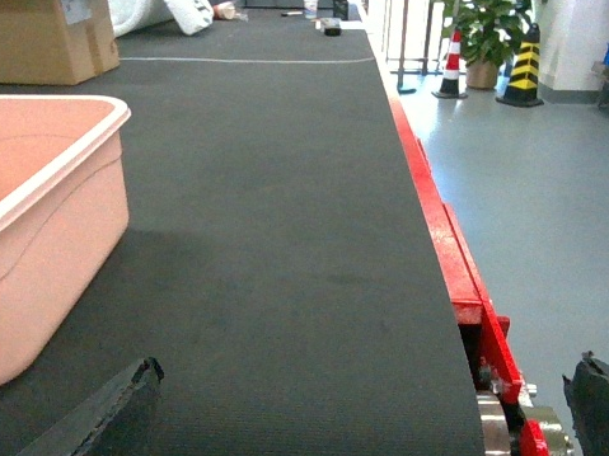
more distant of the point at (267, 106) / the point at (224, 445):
point at (267, 106)
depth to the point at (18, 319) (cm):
37
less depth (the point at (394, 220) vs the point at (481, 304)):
point at (481, 304)
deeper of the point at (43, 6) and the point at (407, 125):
point at (43, 6)
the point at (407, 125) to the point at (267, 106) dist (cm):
31
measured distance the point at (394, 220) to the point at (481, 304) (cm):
18
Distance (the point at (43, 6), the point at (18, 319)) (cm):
106
